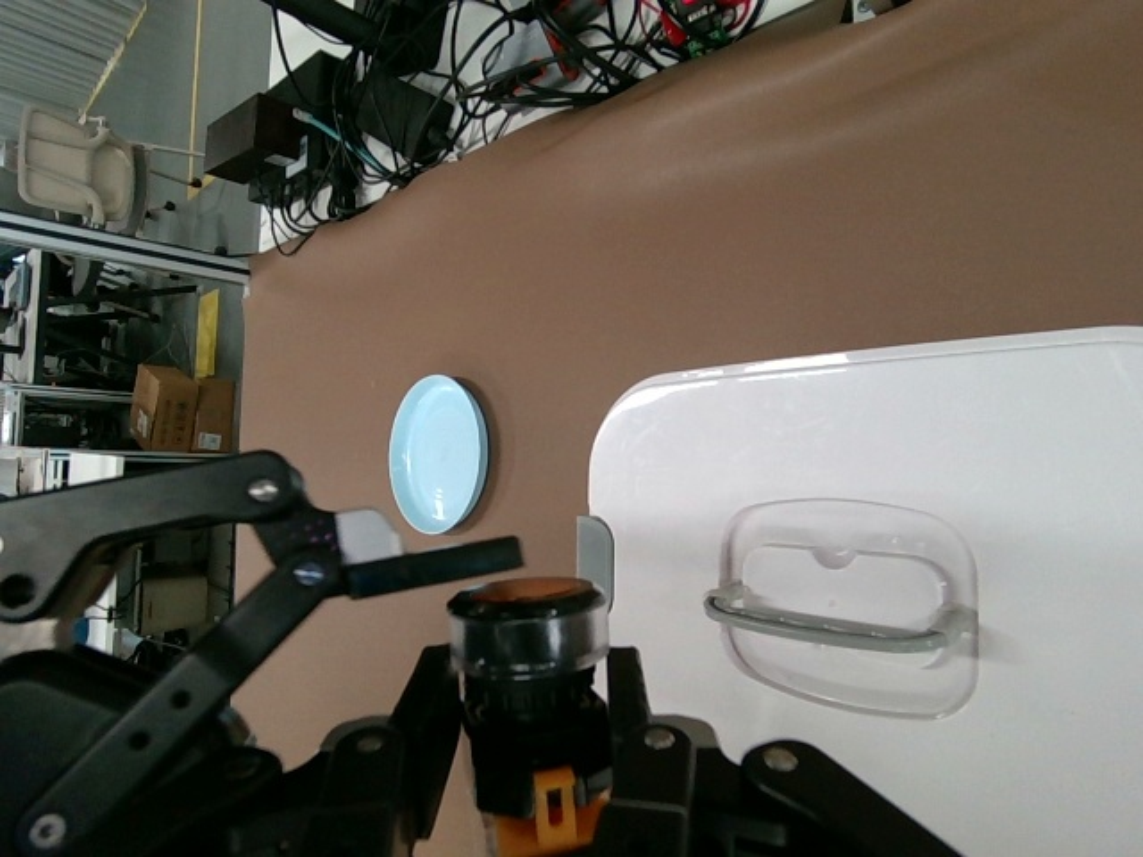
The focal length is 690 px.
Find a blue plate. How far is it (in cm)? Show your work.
Location: (438, 441)
Endpoints: (439, 375), (439, 532)
Size in pixels = 532 - 375 = 157 px
Actual size ~ 18.1 cm
Depth = focal length * actual size / size in pixels = 690 * 18.1 / 157 = 79.5 cm
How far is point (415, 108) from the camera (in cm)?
89.8
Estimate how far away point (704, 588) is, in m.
0.379
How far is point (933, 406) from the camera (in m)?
0.303
